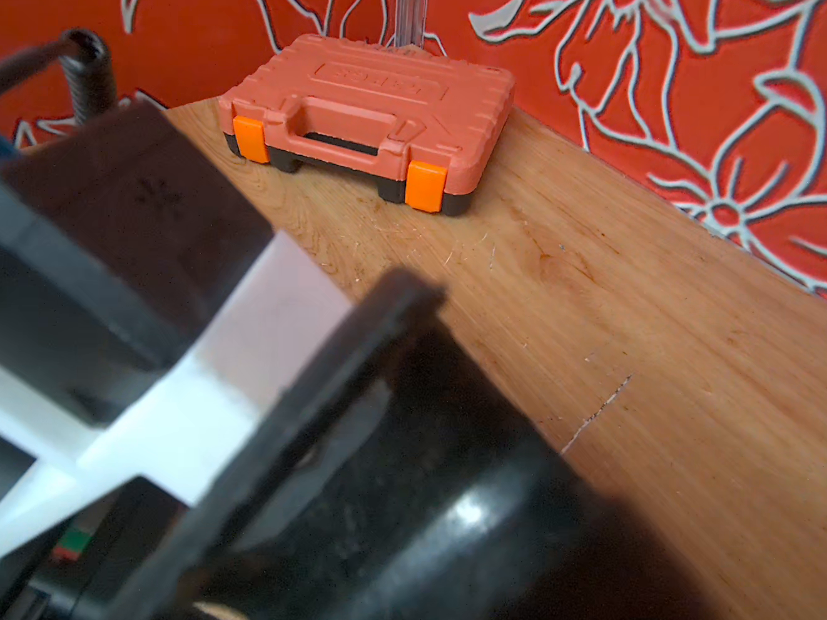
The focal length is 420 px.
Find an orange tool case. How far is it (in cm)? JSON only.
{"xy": [364, 114], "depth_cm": 40.6}
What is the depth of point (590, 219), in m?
0.401
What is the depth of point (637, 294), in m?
0.344
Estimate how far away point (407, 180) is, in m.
0.384
